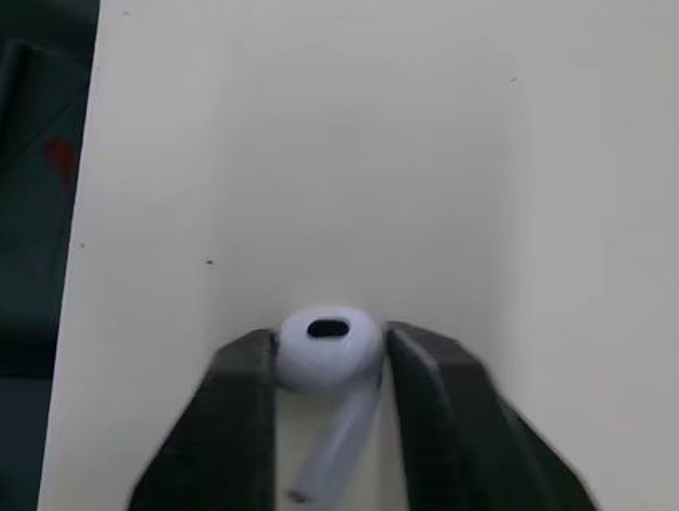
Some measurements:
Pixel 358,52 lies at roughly 0.106 m from the camera.
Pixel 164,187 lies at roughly 0.103 m from the camera.
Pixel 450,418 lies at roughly 0.071 m from the camera.
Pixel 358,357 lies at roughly 0.095 m from the camera.
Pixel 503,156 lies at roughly 0.108 m from the camera.
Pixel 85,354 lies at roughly 0.100 m from the camera.
